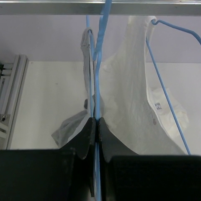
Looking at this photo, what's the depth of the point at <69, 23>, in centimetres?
49.6 centimetres
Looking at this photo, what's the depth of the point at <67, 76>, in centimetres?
63.6 centimetres
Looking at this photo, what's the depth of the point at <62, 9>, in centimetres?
10.8 centimetres
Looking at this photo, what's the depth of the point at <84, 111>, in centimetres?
58.2 centimetres
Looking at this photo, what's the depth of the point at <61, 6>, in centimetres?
10.7 centimetres
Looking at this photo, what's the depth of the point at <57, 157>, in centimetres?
3.3 centimetres
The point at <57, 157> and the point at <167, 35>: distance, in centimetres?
61.3 centimetres
